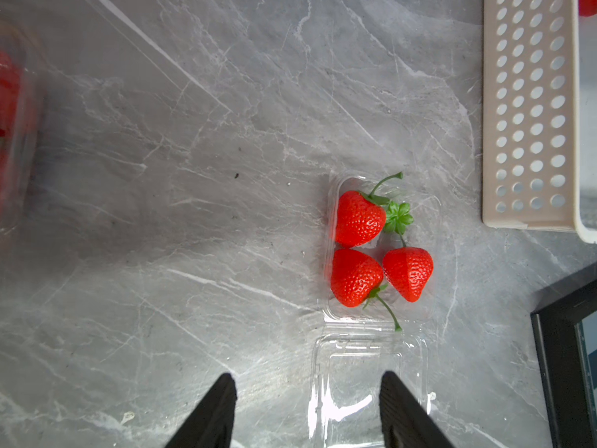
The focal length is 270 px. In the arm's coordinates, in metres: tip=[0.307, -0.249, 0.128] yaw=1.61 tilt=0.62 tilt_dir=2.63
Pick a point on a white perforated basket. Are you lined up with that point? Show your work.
White perforated basket: pixel (528, 111)
Going straight down, the gripper lands at: (259, 314)
Offset right in the picture ≈ 0.225 m
Offset up in the picture ≈ 0.159 m
Picture right, in the arm's axes = (cos(yaw), sin(yaw)) = (cos(1.61), sin(1.61)) = (-0.039, 0.999)
Picture up, in the arm's axes = (-sin(yaw), cos(yaw)) = (-0.999, -0.039)
Move = offset right × picture right + offset up × picture up = 0.225 × (-0.039, 0.999) + 0.159 × (-0.999, -0.039) = (-0.168, 0.219) m
Target = tip + move = (0.307, -0.249) + (-0.168, 0.219) = (0.139, -0.030) m
Length of the move = √((-0.168)² + 0.219²) = 0.276 m
Lined up (within 0.02 m)? 0.276 ≥ 0.02, so no
